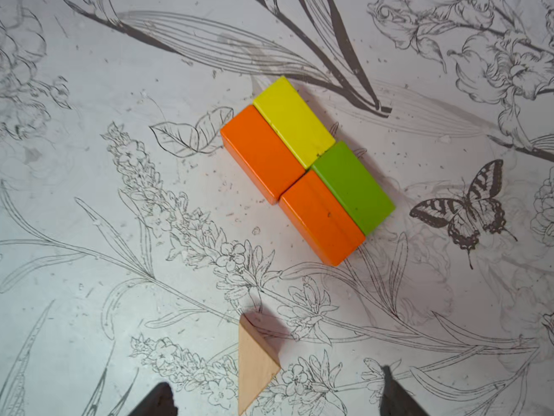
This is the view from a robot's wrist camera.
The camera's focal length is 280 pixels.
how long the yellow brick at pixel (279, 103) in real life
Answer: Looks like 5.8cm.
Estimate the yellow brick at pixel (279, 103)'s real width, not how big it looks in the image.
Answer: Best guess: 2.9cm.
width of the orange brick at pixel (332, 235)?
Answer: Approximately 3.4cm.
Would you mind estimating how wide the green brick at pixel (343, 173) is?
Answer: About 2.9cm.
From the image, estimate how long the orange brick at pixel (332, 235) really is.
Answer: I make the orange brick at pixel (332, 235) about 5.9cm.
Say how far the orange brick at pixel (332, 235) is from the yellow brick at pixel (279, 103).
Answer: roughly 9.4cm
